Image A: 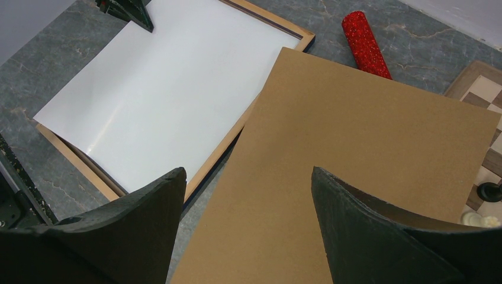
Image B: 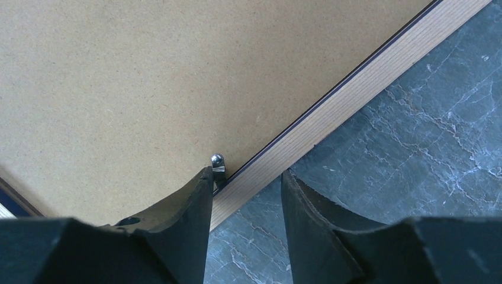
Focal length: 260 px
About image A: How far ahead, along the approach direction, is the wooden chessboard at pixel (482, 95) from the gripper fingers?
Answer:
20.4 cm
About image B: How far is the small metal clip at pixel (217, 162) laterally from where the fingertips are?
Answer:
1.8 cm to the left
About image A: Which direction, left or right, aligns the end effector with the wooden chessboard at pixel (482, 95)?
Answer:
right
